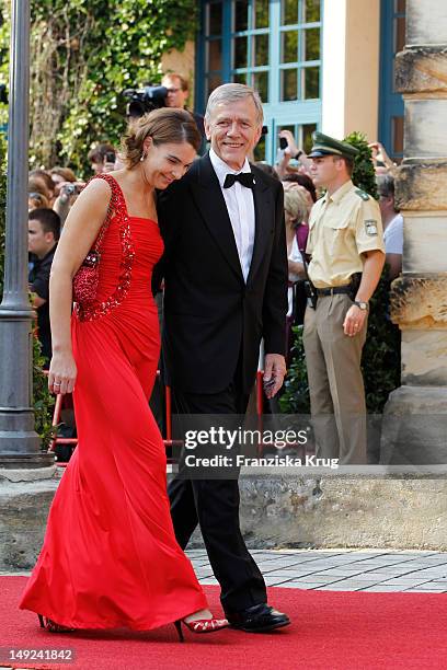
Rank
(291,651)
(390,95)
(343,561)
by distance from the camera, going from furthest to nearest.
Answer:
(390,95), (343,561), (291,651)

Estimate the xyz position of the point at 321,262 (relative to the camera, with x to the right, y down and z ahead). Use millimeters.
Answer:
(548, -408, 8750)

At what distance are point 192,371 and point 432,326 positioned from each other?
3.13m

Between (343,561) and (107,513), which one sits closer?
(107,513)

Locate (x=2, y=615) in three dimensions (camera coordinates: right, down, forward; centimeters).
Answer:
(-84, 107, 596)

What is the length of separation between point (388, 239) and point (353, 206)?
908 mm

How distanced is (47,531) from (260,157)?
1118 cm

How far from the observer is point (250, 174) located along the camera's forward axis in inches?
232

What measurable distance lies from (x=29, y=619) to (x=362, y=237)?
11.4ft

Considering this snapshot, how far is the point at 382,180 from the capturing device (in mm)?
10094

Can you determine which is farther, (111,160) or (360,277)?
(111,160)

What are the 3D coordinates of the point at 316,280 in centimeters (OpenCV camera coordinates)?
(52, -30, 878)

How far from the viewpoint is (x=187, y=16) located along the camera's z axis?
1728 centimetres

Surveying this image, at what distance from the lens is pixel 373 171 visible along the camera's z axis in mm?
9531

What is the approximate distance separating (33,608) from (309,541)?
2.62m

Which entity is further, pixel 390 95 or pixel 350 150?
pixel 390 95

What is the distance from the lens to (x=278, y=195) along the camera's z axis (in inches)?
237

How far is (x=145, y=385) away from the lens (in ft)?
19.1

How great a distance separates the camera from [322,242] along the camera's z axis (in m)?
8.74

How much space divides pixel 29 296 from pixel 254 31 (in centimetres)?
956

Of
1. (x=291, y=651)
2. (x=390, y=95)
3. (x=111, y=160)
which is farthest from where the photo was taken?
(x=390, y=95)

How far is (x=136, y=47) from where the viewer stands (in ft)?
57.4

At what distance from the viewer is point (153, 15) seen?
17250 mm
